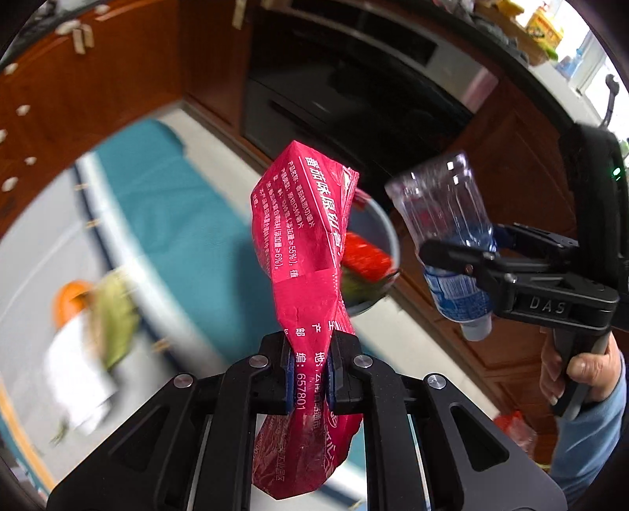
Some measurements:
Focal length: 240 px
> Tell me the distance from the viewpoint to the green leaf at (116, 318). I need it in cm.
about 16.2 centimeters
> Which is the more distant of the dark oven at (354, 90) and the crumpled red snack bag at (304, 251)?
the dark oven
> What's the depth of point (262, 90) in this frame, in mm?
about 595 millimeters
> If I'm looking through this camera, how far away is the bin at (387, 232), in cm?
about 37.8 centimeters
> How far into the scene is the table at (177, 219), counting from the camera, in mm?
about 244 millimeters
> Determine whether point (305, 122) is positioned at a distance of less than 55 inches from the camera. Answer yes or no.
yes
